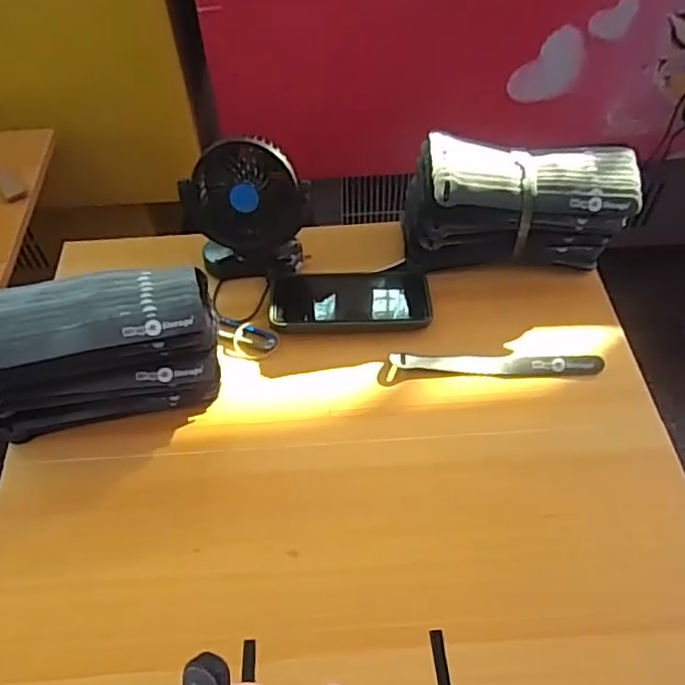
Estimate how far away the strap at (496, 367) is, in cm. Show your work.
Opposite edges: (387, 366), (604, 367)
Actual size ~ 20.8 cm
Size in pixels = sqrt((604 - 387)**2 + (367 - 366)**2) = 217 px
Focal length ~ 610 px
Depth = focal length * actual size / size in pixels = 610 * 20.8 / 217 = 58.5 cm
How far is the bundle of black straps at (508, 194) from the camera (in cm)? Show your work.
Opposite edges: (405, 199), (636, 217)
Actual size ~ 24.1 cm
Size in pixels = sqrt((636 - 405)**2 + (217 - 199)**2) = 232 px
Depth = focal length * actual size / size in pixels = 610 * 24.1 / 232 = 63.4 cm
